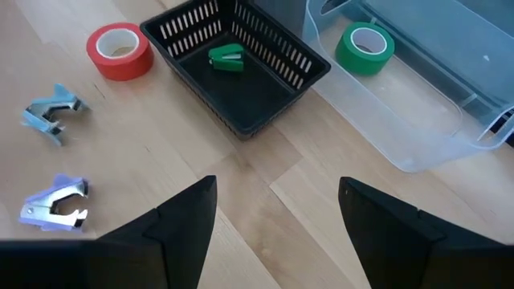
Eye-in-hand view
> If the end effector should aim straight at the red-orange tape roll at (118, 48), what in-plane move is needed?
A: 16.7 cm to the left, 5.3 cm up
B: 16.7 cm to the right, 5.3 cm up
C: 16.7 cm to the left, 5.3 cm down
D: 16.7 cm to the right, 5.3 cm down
A
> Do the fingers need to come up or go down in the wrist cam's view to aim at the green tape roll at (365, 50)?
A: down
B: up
B
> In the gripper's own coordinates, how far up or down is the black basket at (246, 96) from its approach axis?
0.3 cm up
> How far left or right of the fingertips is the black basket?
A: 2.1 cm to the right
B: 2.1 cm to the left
B
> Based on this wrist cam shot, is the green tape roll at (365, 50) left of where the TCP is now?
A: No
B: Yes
A
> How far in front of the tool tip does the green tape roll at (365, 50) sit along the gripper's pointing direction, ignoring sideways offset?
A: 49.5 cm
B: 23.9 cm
B
